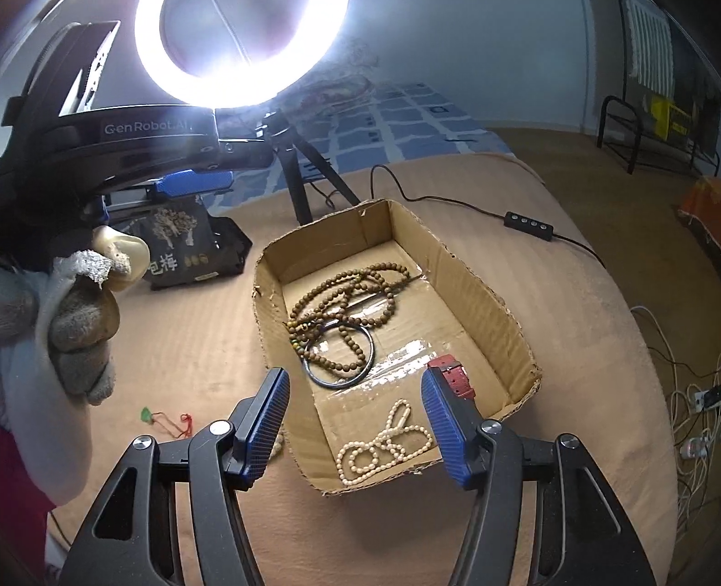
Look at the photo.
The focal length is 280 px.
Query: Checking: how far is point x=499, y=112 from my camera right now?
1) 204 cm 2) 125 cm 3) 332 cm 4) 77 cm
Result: 2
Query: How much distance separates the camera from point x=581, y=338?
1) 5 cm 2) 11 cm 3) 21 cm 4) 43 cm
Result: 3
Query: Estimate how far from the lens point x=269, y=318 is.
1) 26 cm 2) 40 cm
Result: 1
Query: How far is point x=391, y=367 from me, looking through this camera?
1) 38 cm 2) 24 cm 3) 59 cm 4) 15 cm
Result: 2
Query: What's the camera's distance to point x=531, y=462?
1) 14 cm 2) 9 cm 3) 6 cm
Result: 3
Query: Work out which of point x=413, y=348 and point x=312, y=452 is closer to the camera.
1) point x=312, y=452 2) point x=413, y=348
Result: 1
